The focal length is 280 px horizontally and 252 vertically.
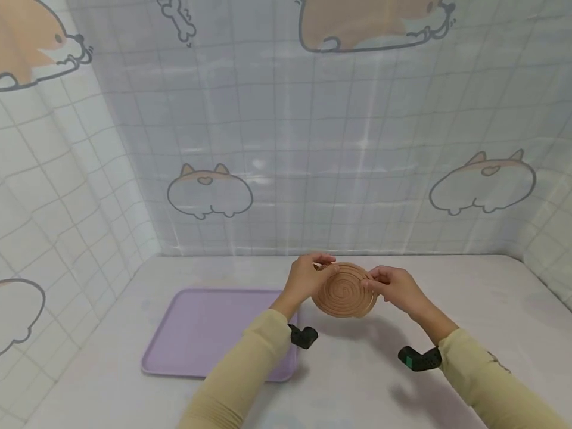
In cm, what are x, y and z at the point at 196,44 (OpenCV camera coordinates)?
(-15.2, -31.7, 45.9)

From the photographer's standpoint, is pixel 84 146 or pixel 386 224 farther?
pixel 386 224

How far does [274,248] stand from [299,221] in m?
0.124

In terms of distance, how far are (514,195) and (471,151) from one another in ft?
0.577

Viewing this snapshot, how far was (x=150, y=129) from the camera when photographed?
567 millimetres

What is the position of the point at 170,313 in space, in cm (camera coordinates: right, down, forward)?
(-26.6, 25.3, 62.3)

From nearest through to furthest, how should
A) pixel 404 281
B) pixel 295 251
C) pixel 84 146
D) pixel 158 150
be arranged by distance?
pixel 404 281 < pixel 84 146 < pixel 158 150 < pixel 295 251

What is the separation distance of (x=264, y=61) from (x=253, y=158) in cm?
20.1

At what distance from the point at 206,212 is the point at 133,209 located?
193mm

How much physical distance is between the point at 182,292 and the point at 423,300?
53.8 cm

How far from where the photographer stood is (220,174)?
0.621m

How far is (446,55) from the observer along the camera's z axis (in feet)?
1.559

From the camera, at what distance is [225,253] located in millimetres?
795

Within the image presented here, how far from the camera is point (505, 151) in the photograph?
1.900 feet

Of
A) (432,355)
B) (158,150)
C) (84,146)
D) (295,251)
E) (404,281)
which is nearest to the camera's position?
(432,355)

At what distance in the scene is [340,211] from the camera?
679 millimetres

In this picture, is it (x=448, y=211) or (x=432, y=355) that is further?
(x=448, y=211)

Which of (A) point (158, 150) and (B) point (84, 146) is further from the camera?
(A) point (158, 150)

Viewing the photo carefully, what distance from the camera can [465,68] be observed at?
1.596 feet

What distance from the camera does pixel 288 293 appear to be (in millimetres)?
447

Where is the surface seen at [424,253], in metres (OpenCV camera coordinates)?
(0.368, 0.115, 0.758)

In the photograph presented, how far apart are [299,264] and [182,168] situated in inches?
13.89

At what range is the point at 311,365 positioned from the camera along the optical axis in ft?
1.687
